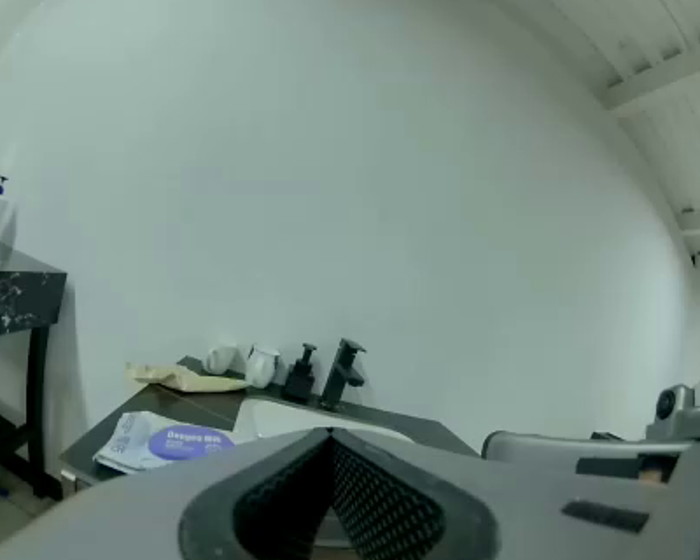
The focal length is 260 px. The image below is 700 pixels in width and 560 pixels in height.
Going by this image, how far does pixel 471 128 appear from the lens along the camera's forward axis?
2.705ft

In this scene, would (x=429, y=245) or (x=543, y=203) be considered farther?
(x=543, y=203)

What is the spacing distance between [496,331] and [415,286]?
1.108 feet

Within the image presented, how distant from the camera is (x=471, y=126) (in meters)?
0.825

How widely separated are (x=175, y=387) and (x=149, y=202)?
19.52 inches

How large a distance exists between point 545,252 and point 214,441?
44.54 inches

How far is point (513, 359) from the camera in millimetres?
834

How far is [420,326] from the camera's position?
2.483 ft

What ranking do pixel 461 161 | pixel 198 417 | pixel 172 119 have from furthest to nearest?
pixel 461 161 > pixel 172 119 > pixel 198 417

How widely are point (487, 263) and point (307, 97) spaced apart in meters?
0.753

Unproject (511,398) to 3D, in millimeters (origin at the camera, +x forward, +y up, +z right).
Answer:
(832, -414, 595)

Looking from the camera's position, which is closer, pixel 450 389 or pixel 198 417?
pixel 198 417

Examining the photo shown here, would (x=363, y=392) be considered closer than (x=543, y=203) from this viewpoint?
Yes

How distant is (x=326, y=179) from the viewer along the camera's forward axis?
707 mm

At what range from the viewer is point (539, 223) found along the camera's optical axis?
881 millimetres

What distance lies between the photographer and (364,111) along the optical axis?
742 millimetres

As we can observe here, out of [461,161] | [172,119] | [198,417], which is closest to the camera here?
[198,417]

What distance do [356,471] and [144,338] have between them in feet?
2.394

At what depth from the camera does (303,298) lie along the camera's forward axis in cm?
68.2

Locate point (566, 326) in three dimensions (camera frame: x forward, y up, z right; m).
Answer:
(0.905, -0.168, 0.872)

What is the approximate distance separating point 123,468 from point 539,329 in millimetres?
1167

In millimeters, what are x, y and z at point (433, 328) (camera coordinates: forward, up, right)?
(766, -141, 249)

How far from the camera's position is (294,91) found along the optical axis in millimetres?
695
